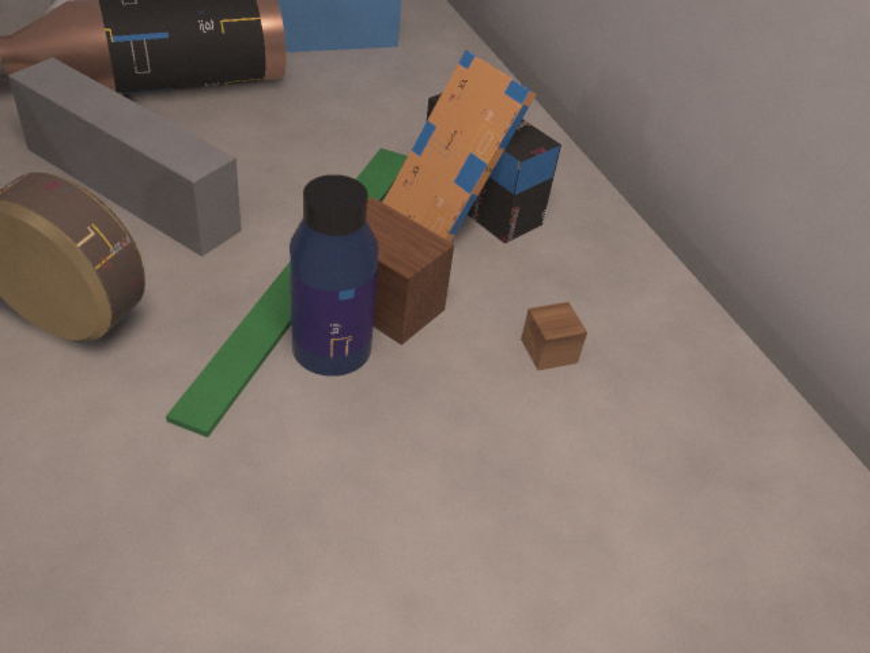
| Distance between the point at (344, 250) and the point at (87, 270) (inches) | 4.8 inches |
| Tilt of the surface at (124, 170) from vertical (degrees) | 0° |
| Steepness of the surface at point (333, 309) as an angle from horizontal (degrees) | 90° |
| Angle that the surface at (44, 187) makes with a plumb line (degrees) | 88° |
